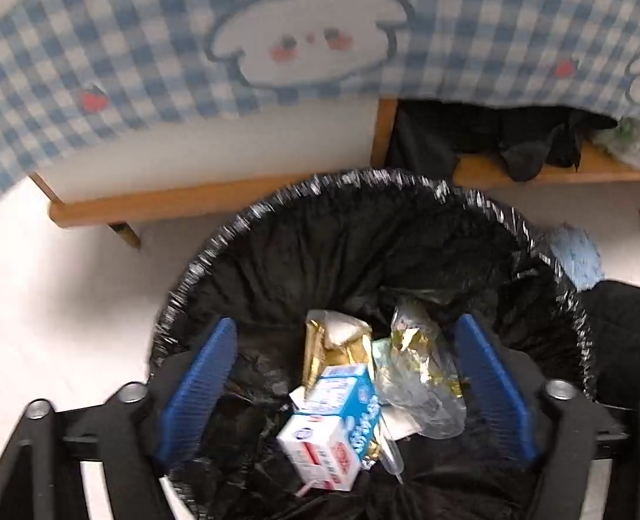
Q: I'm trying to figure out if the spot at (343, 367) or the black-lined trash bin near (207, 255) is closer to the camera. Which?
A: black-lined trash bin near (207, 255)
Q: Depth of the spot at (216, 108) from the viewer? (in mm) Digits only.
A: 238
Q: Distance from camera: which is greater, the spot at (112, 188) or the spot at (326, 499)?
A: spot at (112, 188)
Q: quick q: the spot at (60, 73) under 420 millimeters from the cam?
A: yep
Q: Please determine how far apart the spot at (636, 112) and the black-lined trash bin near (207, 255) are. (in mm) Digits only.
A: 421
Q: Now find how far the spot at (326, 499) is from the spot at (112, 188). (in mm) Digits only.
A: 370
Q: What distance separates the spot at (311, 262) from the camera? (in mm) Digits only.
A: 309
